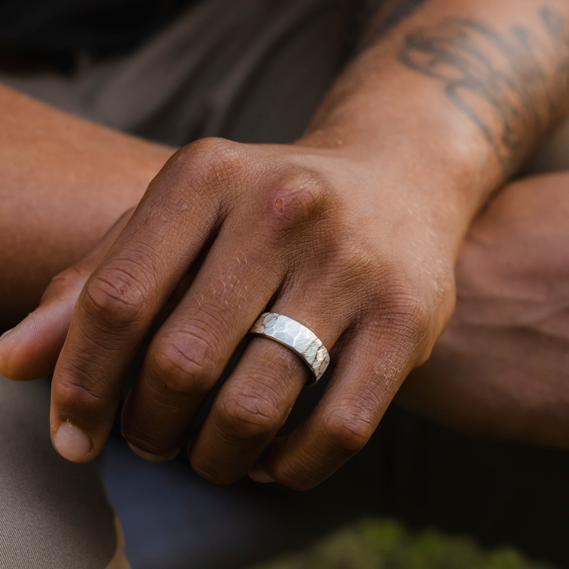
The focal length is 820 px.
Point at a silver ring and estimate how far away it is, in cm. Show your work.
Pixel: (294, 340)
Endpoints: (260, 316), (327, 365)
Apparent size = √((327 - 260)² + (365 - 316)²) = 83 px
Physical size ≈ 2.2 cm
Distance from the camera = focal length × physical size / apparent size = 820 × 2.2 / 83 = 21.7 cm
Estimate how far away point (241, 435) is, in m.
0.212
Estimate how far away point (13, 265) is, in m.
0.282
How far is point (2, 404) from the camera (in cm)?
25.2
